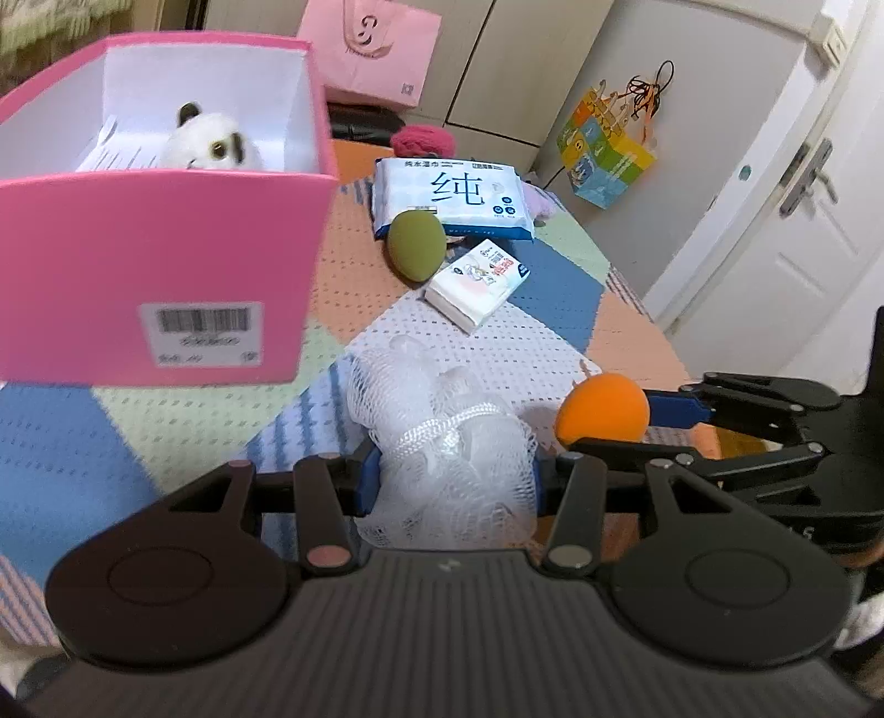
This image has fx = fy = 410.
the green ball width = 4 cm
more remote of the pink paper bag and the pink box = The pink paper bag
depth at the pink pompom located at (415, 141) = 34 cm
